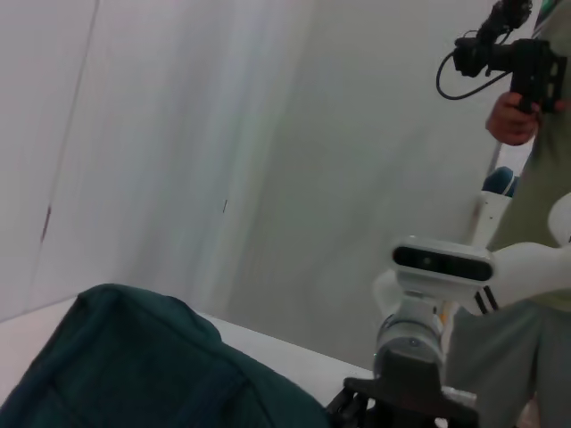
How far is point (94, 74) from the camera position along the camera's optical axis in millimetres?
687

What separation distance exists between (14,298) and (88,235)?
0.148 m

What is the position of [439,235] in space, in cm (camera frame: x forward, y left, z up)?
(174.0, -50.9, -6.3)

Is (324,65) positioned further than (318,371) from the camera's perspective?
Yes

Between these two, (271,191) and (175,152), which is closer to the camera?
(175,152)

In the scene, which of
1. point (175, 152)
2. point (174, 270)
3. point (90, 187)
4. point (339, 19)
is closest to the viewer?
point (90, 187)

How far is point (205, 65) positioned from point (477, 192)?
42.04 inches

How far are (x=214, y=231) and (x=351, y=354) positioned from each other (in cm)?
70.1

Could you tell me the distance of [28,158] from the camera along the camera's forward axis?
2.033 feet

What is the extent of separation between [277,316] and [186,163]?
85.2 cm

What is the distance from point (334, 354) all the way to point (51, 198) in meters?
1.281

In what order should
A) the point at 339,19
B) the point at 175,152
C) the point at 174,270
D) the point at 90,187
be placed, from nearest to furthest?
the point at 90,187
the point at 175,152
the point at 174,270
the point at 339,19

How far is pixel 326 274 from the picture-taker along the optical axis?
1753mm

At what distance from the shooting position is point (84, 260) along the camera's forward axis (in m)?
0.813

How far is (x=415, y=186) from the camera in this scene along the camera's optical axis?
172.3 cm

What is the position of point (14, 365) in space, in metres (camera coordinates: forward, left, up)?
(0.601, 0.290, -0.163)

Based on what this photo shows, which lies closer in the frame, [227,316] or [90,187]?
[90,187]

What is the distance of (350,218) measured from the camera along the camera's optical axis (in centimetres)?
173.5

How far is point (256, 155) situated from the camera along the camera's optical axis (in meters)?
1.532

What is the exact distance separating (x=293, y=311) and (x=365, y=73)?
78.9 centimetres

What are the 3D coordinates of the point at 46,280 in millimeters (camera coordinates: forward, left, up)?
(736, 313, -86)

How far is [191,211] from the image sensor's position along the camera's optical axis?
3.852 feet

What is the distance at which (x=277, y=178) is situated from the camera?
1.730 meters
